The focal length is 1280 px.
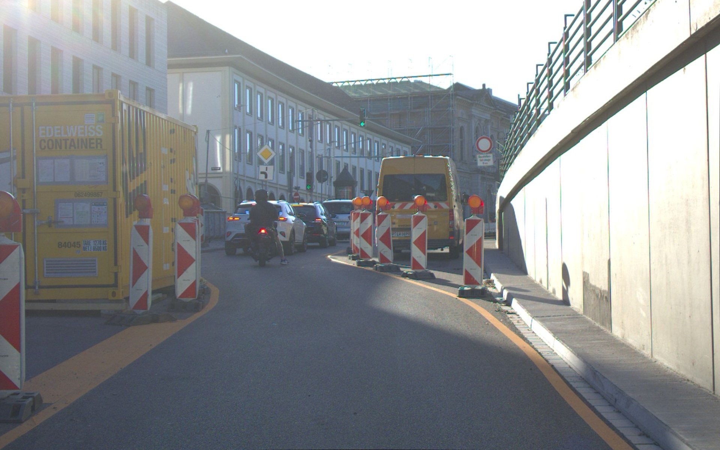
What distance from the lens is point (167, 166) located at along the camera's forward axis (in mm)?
18489

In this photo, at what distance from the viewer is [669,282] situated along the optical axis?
34.7 feet

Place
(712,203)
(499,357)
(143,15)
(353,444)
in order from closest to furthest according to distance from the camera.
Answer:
1. (353,444)
2. (712,203)
3. (499,357)
4. (143,15)

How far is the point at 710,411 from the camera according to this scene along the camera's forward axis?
27.9 feet

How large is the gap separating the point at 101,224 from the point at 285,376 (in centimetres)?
580

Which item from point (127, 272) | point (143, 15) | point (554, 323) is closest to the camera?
point (554, 323)

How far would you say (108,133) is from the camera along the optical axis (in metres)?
16.1

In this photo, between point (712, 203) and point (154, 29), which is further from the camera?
point (154, 29)

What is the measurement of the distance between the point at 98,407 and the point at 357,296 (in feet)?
34.9

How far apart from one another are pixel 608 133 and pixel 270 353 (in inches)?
165

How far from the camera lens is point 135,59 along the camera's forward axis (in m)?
62.5

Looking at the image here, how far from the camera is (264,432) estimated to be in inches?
330

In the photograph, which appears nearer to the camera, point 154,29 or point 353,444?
point 353,444

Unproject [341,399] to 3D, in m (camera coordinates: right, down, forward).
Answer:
(-0.12, 1.37, 9.85)

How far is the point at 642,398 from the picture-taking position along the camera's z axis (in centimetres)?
911

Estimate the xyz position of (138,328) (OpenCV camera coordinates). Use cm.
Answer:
(-253, 124, 1484)

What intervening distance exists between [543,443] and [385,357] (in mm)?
4392

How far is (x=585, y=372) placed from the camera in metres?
11.3

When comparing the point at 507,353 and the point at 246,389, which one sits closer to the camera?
the point at 246,389

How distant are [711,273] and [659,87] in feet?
7.38

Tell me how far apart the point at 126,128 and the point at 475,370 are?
6427 millimetres

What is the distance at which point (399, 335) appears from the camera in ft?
47.1

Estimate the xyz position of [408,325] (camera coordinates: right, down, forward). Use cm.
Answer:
(62, 126, 1556)
